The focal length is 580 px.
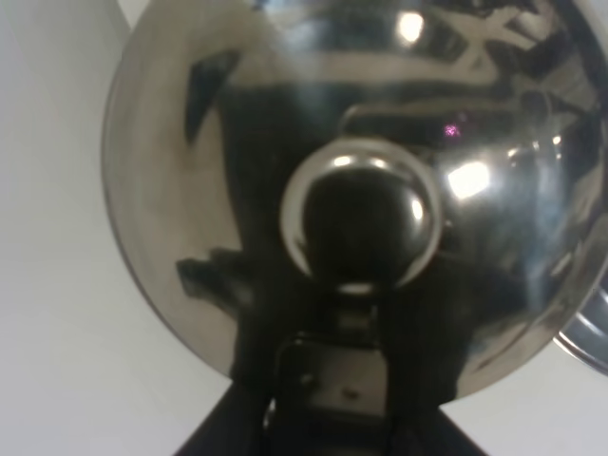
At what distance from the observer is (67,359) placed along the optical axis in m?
0.318

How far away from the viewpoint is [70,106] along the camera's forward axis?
12.03 inches

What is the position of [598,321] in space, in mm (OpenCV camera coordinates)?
(113, 37, 224)

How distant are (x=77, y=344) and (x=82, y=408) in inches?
1.45

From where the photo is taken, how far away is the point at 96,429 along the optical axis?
0.331 meters

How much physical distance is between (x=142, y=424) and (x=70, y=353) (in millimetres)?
61

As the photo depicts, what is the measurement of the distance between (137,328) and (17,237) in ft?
0.267

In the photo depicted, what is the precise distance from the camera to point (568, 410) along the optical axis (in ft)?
0.864

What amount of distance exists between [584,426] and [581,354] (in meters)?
0.048

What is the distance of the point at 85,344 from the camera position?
1.061 ft

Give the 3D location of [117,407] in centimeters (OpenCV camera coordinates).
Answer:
(-10.7, 10.4, 33.5)

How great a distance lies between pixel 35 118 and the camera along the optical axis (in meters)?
0.298

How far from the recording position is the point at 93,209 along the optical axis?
0.318 meters

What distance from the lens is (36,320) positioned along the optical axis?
306mm
